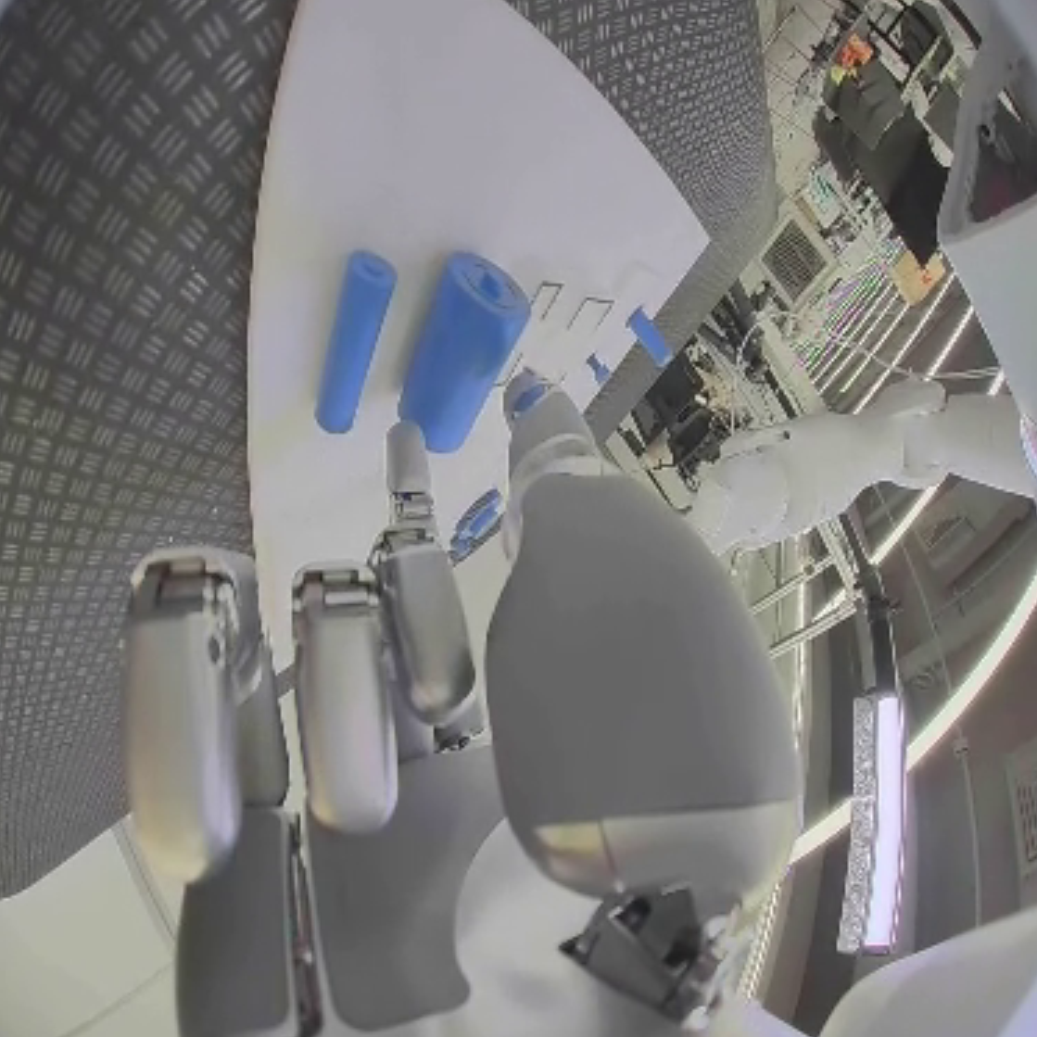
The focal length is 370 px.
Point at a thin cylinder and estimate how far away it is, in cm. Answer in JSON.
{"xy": [354, 340], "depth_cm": 9.9}
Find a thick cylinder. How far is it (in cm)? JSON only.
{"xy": [462, 351], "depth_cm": 12.1}
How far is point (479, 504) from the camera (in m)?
0.399
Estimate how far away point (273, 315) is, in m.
0.091
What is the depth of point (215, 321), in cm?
8.0
